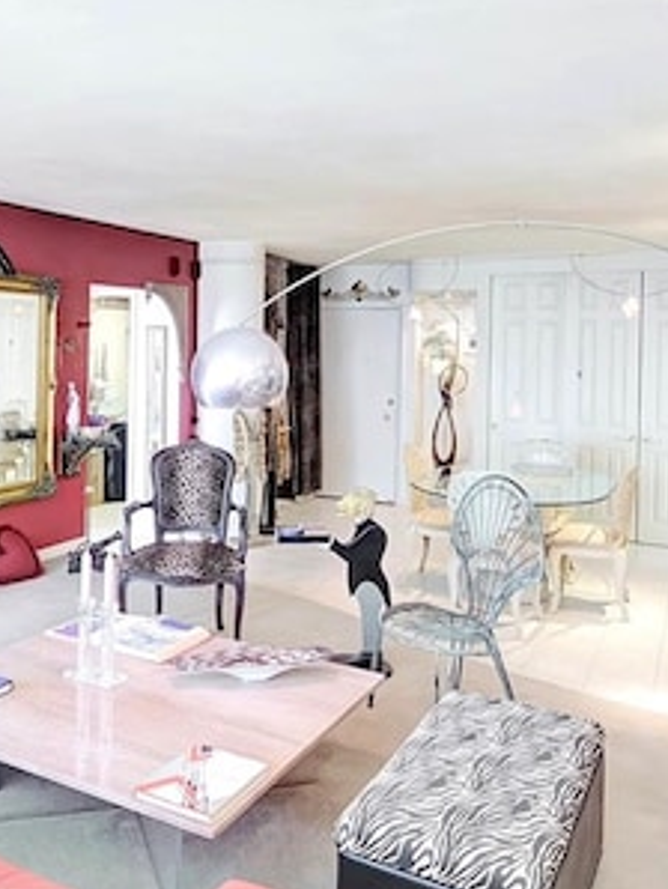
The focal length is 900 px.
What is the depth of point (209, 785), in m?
2.203
